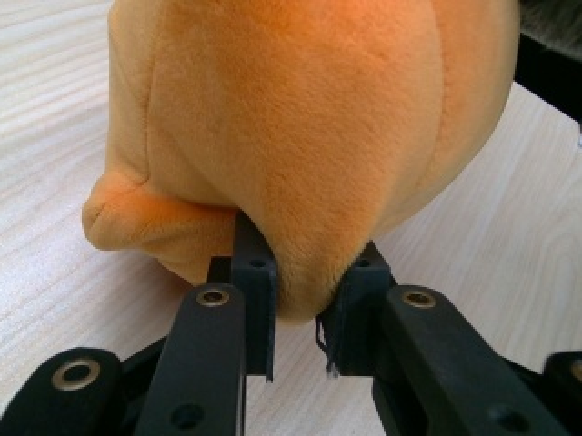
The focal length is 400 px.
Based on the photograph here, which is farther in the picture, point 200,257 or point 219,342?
point 200,257

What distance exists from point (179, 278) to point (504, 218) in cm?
19.7

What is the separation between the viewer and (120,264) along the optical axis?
0.143 metres

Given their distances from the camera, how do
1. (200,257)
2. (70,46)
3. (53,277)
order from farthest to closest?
(70,46), (53,277), (200,257)

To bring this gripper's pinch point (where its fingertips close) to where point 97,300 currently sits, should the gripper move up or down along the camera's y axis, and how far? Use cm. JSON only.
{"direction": "down", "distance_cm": 2.1}

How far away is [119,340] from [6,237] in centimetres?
5.6

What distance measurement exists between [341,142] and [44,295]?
11.6 cm

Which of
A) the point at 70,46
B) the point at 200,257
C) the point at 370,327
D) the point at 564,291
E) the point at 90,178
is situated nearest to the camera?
the point at 370,327

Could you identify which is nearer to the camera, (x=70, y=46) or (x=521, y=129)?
(x=70, y=46)

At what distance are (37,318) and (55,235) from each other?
0.032 m

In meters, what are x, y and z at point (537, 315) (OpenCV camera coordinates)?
(0.123, 0.049, 0.207)

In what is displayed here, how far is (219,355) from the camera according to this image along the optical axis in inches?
2.23

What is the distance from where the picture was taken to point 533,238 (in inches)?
9.61

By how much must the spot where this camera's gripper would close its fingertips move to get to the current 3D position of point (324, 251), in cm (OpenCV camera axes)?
(0.6, -0.1, -3.7)

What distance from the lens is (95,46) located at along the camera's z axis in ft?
0.683

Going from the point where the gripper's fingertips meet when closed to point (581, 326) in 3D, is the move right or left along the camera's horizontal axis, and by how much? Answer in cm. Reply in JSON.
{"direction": "right", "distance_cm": 14.8}

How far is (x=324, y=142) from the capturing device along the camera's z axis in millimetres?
68

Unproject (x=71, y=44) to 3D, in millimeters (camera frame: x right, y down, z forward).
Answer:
(-118, -94, 202)

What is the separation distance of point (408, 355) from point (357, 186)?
0.029 metres

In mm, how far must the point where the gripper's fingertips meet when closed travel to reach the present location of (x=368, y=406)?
75

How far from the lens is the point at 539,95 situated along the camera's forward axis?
0.390m

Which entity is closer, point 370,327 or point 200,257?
point 370,327

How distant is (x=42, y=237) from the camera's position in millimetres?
138

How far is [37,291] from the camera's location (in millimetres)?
127

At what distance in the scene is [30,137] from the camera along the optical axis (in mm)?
160

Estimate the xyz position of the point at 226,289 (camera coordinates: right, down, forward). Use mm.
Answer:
(-12, 13, 73)

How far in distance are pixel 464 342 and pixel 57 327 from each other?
4.75 inches
